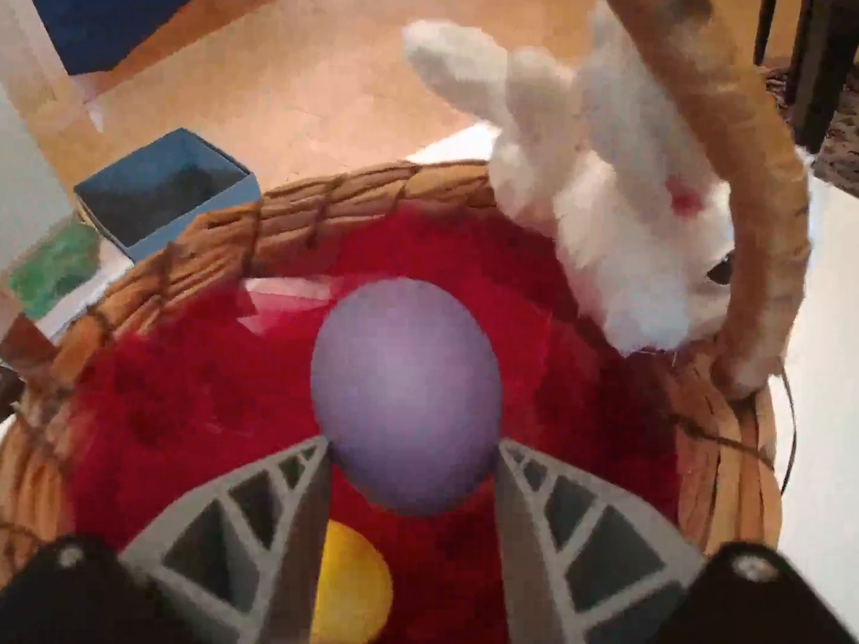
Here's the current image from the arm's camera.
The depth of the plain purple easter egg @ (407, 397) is 4.6 in.
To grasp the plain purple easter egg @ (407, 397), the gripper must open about 1.6 in.
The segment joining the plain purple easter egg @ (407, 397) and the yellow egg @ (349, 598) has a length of 2.1 in.
